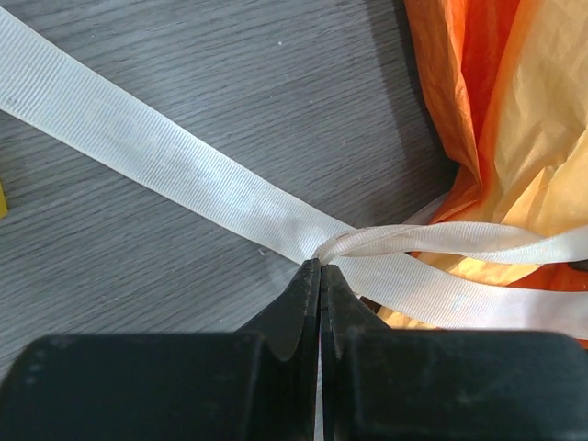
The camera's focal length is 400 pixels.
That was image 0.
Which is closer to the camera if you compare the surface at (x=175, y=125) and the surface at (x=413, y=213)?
The surface at (x=175, y=125)
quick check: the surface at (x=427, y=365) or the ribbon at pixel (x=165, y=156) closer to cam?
The surface at (x=427, y=365)
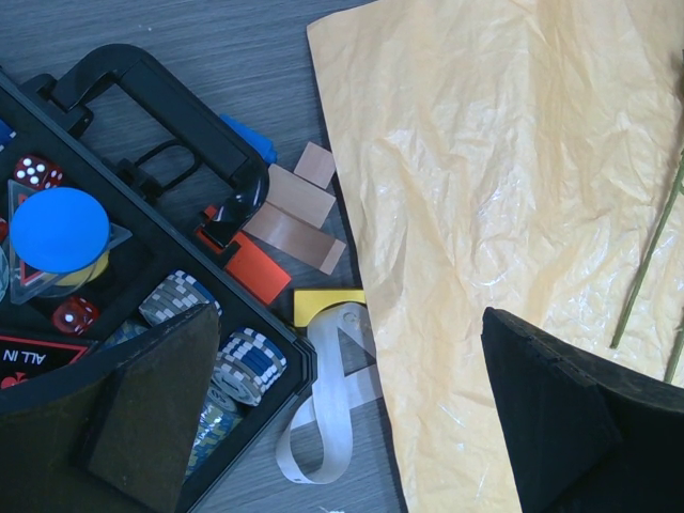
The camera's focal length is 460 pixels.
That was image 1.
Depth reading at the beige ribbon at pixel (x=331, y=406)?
32.1cm
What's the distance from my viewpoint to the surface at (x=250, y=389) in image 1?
26.9cm
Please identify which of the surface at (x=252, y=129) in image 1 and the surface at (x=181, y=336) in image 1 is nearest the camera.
The surface at (x=181, y=336) in image 1
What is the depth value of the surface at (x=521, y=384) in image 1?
11.3cm
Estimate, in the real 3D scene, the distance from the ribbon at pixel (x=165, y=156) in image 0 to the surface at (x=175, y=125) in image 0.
1.2cm
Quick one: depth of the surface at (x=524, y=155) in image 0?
14.5cm
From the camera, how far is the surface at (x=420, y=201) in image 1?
31.5cm
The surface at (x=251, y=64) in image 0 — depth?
15.7cm
